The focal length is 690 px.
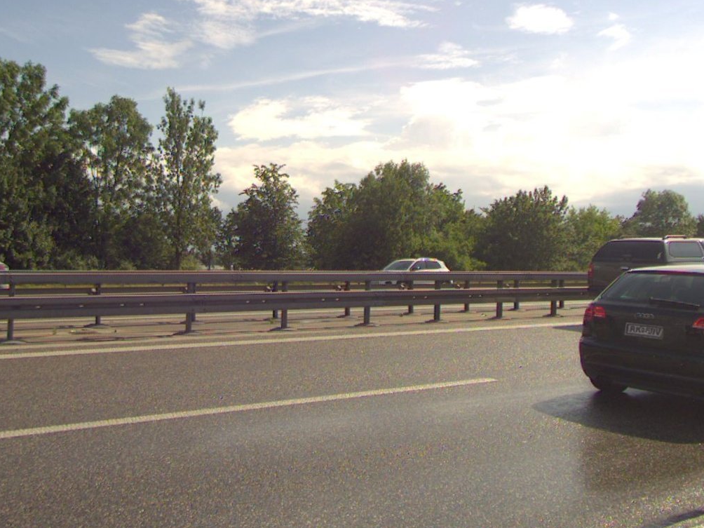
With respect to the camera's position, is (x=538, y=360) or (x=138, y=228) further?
(x=138, y=228)

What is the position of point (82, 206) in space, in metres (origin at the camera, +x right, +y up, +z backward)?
(-15.47, 3.16, -37.83)

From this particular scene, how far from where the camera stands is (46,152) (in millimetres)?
37384

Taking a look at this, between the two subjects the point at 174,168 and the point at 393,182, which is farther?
the point at 393,182

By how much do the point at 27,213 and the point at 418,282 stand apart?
27328mm

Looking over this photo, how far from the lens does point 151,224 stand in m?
38.2

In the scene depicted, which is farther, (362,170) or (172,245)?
(362,170)

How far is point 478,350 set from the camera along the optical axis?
10.4 meters

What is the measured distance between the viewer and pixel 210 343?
9708 millimetres

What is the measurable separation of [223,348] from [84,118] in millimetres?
32792

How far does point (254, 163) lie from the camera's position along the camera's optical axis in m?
55.0

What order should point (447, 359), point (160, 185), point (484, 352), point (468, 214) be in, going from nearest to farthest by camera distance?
point (447, 359) → point (484, 352) → point (160, 185) → point (468, 214)

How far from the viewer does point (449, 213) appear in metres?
66.1

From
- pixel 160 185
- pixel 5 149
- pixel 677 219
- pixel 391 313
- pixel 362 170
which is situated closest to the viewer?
pixel 391 313

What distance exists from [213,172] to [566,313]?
34.4 metres

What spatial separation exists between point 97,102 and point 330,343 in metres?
33.7

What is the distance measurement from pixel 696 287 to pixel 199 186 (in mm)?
34974

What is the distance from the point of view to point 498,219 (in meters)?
59.1

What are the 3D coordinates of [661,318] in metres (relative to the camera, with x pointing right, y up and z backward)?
(2.71, -0.46, -6.72)

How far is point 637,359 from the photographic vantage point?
6761 mm

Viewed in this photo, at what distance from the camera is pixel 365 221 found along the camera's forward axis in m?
47.6

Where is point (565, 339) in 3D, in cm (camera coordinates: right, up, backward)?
(208, -72, -734)

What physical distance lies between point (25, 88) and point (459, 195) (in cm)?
4039
